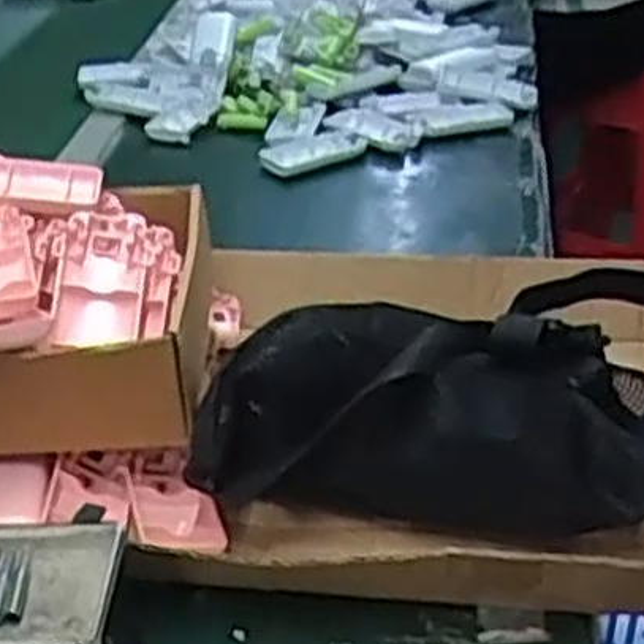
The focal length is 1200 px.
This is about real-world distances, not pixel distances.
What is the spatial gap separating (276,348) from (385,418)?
0.215ft

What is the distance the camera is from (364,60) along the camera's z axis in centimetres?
125.3

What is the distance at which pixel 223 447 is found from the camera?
59.5 cm

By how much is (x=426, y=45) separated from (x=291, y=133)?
0.246 m

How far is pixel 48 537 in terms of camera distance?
0.474 m

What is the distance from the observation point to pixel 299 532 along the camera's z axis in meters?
0.636

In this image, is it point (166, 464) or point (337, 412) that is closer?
point (337, 412)

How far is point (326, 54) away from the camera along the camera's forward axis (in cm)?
126.1

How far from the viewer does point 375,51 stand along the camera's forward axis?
1.269 meters

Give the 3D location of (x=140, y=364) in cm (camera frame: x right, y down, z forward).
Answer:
(-9.2, 2.2, 60.0)

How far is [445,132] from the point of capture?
115.9 centimetres

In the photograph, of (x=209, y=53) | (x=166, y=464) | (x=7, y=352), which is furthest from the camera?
(x=209, y=53)

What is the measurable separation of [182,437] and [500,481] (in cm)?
16.5

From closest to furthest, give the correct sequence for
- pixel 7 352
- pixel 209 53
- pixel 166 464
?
pixel 7 352
pixel 166 464
pixel 209 53

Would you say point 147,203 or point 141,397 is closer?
point 141,397

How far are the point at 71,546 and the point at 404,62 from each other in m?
0.903

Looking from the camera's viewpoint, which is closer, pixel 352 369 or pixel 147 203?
pixel 352 369

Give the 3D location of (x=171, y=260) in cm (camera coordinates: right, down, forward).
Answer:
(-8.2, -3.3, 64.8)

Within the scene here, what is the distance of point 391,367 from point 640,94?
1.625 m

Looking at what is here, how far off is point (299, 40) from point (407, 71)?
0.120m

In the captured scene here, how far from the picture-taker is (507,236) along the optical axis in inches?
38.24

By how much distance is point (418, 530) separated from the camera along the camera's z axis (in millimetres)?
629

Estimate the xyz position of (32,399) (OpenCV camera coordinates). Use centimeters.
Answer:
(-14.9, 4.0, 60.6)
